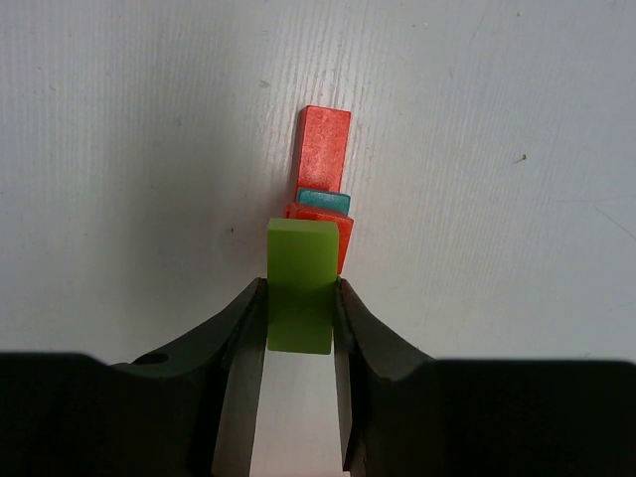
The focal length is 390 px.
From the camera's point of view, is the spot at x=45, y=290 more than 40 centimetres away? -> No
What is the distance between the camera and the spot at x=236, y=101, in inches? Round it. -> 9 inches or so.
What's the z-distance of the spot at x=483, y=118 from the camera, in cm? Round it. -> Somewhere near 25 centimetres.
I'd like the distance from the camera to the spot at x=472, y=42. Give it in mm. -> I'd say 239 millimetres.
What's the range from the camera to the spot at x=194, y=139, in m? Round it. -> The spot at x=194, y=139 sits about 0.23 metres away.
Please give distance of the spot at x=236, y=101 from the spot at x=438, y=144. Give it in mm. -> About 130 millimetres apart.
